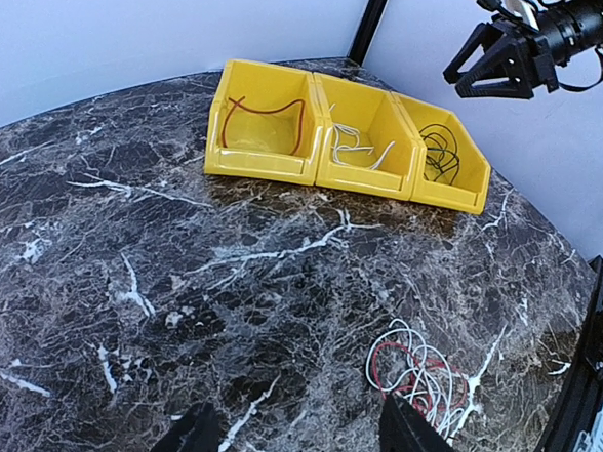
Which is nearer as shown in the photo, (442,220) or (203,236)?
(203,236)

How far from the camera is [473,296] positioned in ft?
1.224

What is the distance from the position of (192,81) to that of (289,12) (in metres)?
0.256

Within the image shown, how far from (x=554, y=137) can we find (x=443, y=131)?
26.8 centimetres

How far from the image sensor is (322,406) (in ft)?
0.838

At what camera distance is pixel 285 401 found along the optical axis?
25.1cm

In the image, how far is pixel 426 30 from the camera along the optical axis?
664 mm

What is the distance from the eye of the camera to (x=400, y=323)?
12.80 inches

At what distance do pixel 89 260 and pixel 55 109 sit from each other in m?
0.286

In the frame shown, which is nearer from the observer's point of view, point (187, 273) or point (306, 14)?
point (187, 273)

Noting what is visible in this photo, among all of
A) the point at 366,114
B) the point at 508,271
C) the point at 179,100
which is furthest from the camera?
the point at 366,114

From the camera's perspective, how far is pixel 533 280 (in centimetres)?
42.3

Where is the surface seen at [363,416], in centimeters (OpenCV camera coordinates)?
(5.2, 15.6, 25.6)

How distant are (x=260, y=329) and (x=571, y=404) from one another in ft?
1.267

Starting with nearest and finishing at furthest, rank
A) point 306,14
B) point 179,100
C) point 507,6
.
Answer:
1. point 507,6
2. point 179,100
3. point 306,14

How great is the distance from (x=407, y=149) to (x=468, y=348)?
238 mm

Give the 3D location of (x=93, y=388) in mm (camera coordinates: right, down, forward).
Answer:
(-156, 123, 214)

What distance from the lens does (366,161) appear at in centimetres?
47.8

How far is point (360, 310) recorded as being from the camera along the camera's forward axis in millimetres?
324

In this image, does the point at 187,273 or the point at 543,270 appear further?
the point at 543,270

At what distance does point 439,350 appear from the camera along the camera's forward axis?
0.316m

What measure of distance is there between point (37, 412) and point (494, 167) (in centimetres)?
82.2

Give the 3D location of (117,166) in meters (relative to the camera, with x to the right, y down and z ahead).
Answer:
(-0.210, -0.069, 0.361)
